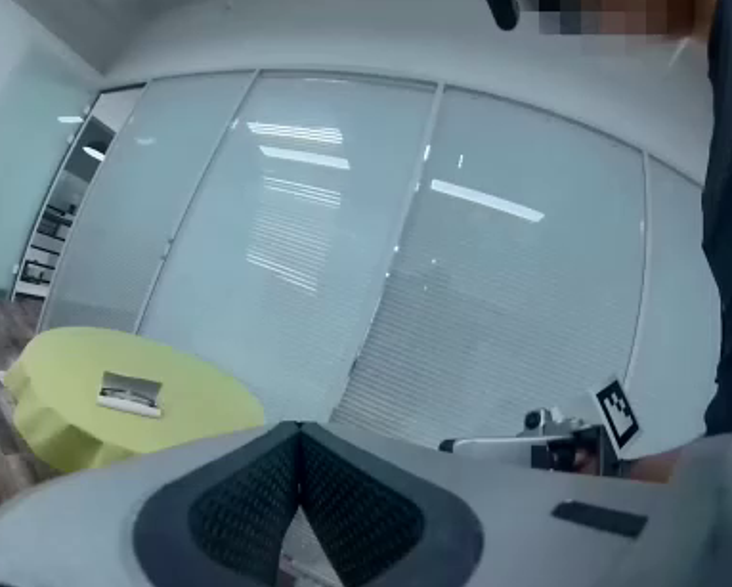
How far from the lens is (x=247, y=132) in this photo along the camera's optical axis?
134.2 cm

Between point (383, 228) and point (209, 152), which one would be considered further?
point (209, 152)

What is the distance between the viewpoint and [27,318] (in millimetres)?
1423

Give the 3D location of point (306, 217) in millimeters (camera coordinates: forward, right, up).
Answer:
(1228, -254, 340)

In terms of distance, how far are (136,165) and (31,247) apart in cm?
176.5

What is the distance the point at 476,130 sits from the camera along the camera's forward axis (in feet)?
3.987

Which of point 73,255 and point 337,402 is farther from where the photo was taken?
point 73,255

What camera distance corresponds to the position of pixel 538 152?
1.174 m

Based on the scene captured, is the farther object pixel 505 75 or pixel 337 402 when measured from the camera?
pixel 505 75

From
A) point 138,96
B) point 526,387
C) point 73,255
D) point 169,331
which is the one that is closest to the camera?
point 526,387

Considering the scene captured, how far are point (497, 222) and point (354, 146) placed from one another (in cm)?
71.1

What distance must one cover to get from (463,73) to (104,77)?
10.526 ft

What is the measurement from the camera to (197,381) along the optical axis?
0.884 meters

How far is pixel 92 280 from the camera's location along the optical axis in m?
1.280

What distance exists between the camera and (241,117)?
1.364m

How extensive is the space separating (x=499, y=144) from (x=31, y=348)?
6.007ft

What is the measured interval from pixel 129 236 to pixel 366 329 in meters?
1.461

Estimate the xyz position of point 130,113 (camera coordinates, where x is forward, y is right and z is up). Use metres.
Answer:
(1.499, -1.729, 1.412)

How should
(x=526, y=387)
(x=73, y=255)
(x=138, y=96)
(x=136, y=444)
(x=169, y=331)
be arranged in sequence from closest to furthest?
(x=136, y=444) < (x=526, y=387) < (x=169, y=331) < (x=73, y=255) < (x=138, y=96)

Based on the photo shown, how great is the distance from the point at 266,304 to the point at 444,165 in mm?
977

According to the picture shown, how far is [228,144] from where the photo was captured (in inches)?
52.78

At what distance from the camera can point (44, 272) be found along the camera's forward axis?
1.786m

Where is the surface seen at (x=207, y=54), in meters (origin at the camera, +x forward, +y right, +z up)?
(1.514, -1.069, 1.788)
